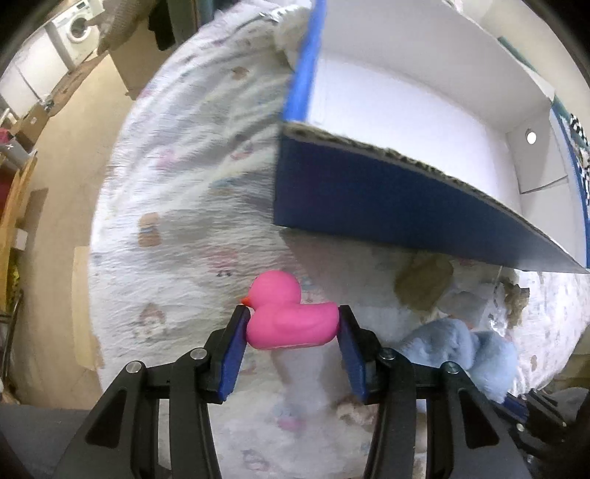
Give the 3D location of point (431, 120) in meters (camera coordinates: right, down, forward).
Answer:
(0.135, -0.126, 0.162)

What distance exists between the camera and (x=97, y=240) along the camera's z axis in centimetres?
13.3

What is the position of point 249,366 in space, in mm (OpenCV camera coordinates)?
(-26, 70, 124)

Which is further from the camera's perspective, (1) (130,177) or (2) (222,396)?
(1) (130,177)

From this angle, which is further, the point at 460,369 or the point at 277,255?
the point at 277,255

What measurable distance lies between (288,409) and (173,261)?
11.9cm

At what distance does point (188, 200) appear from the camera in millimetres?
139

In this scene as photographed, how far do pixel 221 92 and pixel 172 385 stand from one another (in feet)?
0.703

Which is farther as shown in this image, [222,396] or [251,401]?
[251,401]

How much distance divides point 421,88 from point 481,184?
11.8 centimetres

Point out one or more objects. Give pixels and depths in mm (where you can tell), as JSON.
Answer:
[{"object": "pink rubber duck", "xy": [288, 316], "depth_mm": 97}, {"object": "bed", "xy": [177, 206], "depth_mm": 137}, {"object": "washing machine", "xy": [77, 31]}]

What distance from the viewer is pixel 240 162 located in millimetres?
152

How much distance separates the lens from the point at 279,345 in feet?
0.317

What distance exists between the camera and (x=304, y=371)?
0.416 ft

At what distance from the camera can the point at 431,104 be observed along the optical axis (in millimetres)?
164

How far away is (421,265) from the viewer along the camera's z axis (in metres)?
0.149

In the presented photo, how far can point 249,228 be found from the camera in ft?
0.455

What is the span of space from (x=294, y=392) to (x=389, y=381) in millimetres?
83
